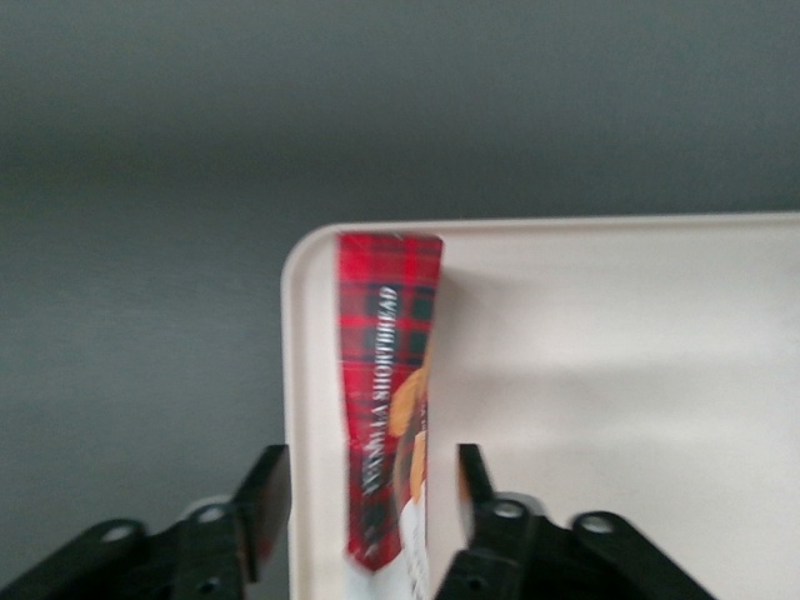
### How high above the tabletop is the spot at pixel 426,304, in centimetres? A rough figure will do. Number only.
13

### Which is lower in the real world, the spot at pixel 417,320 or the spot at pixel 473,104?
spot at pixel 473,104

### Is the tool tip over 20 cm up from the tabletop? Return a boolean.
False.

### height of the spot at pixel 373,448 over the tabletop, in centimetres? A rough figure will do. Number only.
13

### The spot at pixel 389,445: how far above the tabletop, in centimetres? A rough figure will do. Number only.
13

